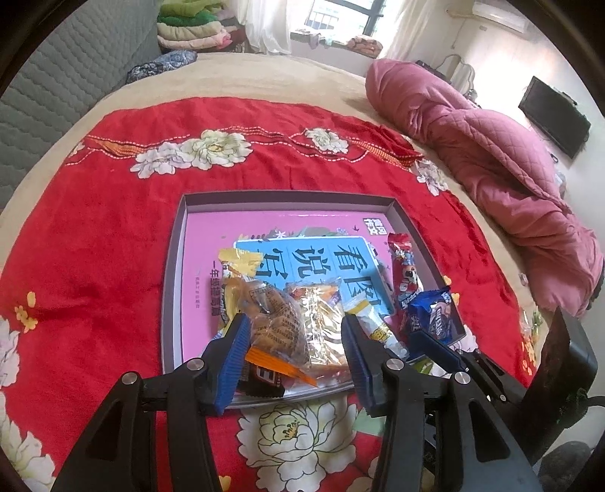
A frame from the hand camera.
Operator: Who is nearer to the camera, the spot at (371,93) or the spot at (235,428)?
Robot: The spot at (235,428)
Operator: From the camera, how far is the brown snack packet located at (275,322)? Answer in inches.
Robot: 6 inches
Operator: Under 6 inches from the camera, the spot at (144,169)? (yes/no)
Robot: No
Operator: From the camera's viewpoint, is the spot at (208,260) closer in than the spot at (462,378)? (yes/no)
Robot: No
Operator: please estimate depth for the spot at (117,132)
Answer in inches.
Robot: 13 inches
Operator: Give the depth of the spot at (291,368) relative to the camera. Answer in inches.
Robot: 6 inches
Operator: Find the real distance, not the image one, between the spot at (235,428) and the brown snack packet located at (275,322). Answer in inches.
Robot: 4 inches
